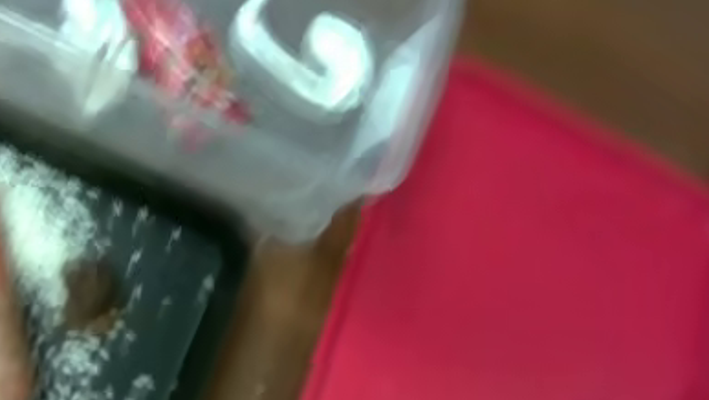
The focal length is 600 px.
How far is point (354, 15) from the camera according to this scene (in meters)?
0.428

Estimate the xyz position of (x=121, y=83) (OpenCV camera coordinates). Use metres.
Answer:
(-0.105, -0.053, 0.259)

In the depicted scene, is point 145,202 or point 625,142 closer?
point 145,202

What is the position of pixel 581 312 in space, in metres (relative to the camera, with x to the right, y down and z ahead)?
(0.158, 0.080, 0.439)

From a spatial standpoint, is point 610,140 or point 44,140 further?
point 610,140

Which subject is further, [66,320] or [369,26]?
[369,26]

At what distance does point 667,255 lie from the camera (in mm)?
487

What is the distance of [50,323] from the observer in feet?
0.984

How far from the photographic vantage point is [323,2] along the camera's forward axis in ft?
1.394

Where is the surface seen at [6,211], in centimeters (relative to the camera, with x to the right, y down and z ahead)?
(-19.4, 0.6, 30.9)

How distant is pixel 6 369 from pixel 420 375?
0.782 feet

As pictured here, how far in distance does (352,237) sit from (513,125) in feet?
0.543

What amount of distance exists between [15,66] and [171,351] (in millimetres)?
176

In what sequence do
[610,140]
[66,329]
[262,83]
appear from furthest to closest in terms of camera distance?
[610,140], [262,83], [66,329]

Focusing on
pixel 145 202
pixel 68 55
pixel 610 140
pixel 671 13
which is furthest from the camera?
pixel 671 13

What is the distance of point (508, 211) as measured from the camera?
0.442 meters

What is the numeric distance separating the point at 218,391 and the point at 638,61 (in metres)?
0.452

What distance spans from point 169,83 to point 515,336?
28.0 centimetres

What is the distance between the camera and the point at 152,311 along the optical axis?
0.324 metres

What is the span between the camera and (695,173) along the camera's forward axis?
53.2cm

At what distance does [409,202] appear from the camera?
413 millimetres

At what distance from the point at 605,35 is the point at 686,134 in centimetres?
10.7

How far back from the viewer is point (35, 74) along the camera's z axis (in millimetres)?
297
